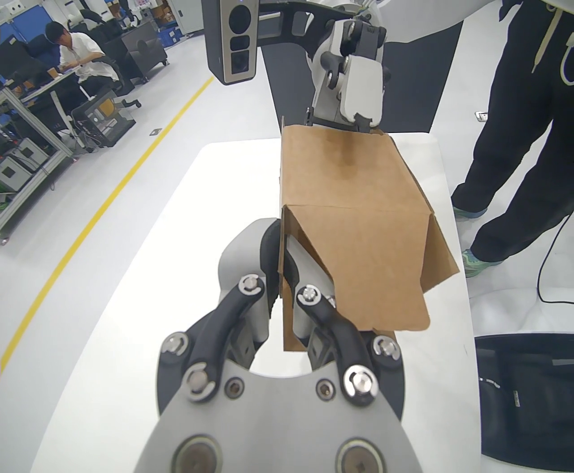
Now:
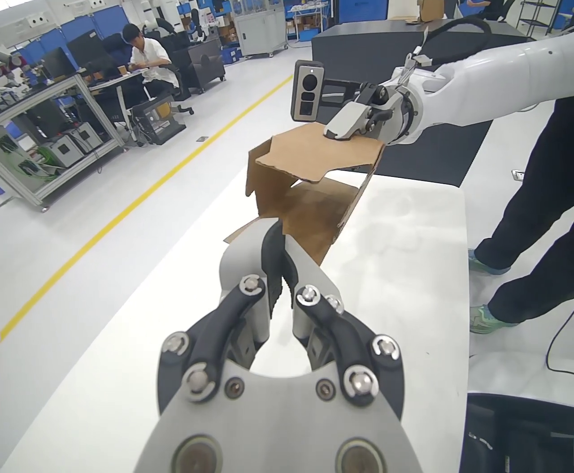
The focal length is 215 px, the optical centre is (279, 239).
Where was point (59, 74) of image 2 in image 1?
out of view
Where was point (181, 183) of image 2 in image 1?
[143, 183]
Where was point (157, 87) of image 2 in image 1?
[94, 84]
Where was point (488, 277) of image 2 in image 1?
[466, 222]
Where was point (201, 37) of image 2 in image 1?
[133, 22]
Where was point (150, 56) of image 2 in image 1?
[81, 52]
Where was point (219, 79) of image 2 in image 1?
[162, 64]
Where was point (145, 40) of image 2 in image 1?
[72, 36]
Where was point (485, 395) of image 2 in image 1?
[484, 337]
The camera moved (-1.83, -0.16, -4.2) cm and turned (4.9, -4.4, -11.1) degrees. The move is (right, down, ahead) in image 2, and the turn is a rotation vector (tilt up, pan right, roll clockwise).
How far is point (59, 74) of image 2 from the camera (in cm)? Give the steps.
Same point in image 1: out of view, so can't triangulate
Estimated depth ≈ 230.1 cm
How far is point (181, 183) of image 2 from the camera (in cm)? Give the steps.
Same point in image 1: (143, 183)
Lens distortion: small
Corrected for the turn = (143, 183) rotated by (-4.9, 4.4, 11.1) degrees = (178, 182)
Disparity in x = 178 - 181 = -3 px, too small to triangulate
Estimated depth ≈ 192.1 cm
